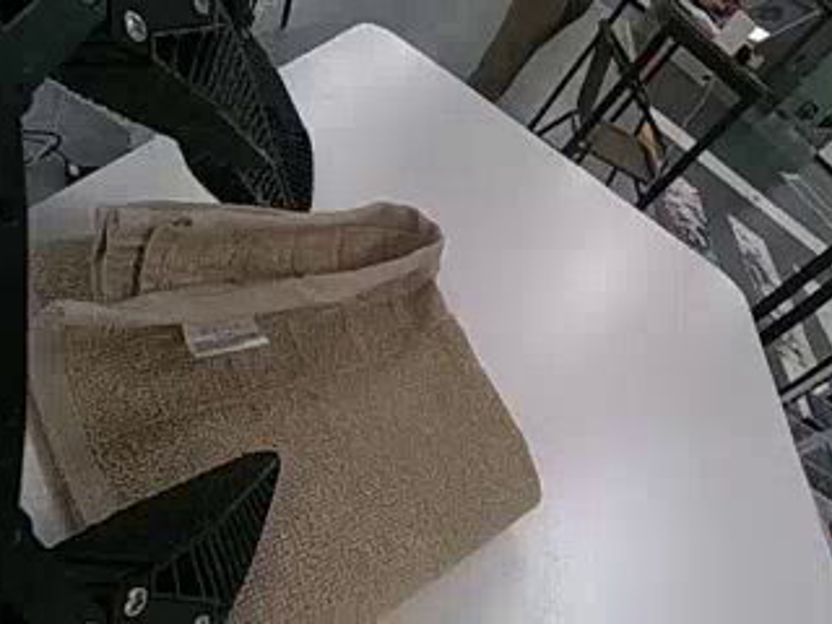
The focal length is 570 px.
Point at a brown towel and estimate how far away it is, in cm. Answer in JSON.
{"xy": [362, 396], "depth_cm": 27.5}
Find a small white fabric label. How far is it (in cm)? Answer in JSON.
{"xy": [217, 339], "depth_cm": 24.6}
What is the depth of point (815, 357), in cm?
349.4
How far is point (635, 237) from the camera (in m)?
0.671
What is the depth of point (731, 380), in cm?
57.1
